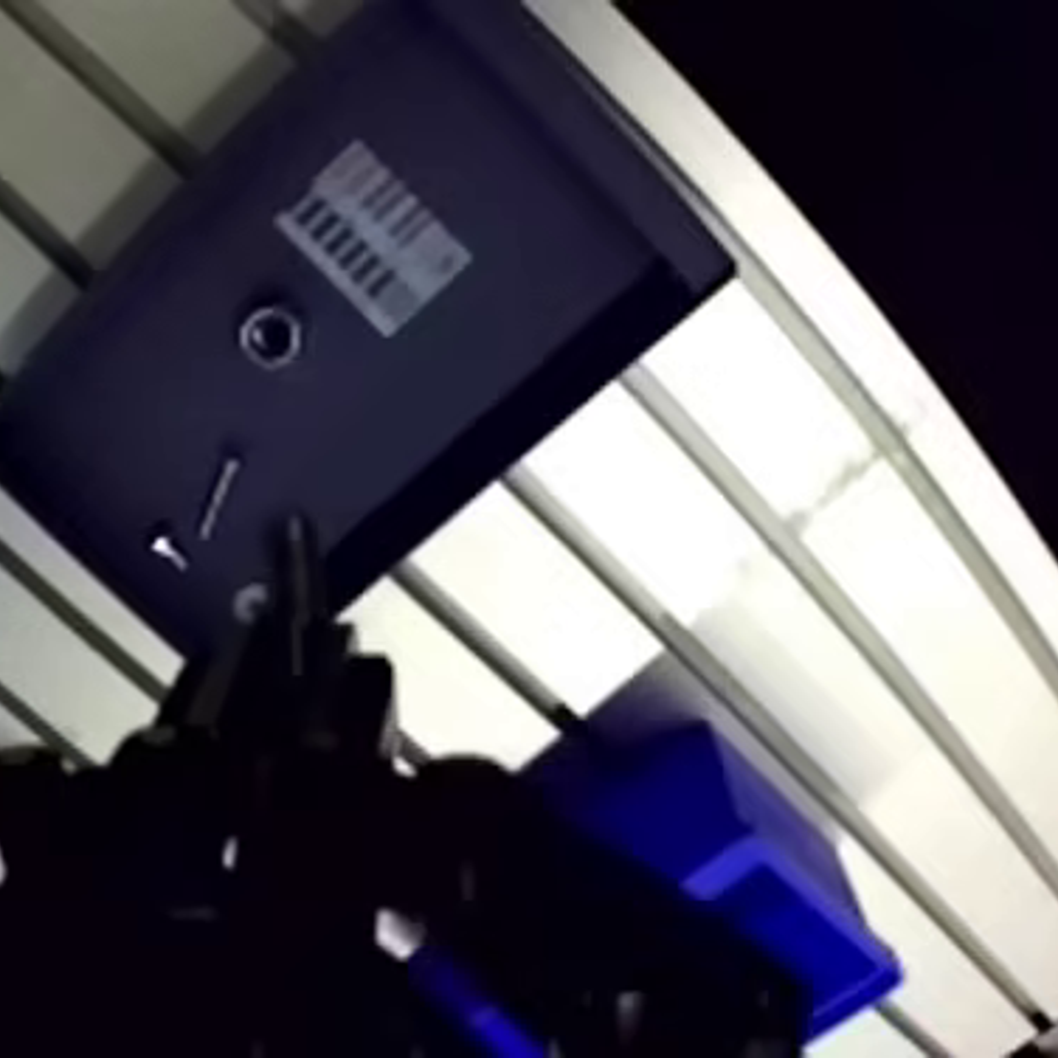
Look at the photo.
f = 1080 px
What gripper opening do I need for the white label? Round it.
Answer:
4 centimeters
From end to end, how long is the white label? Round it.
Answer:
5 centimeters
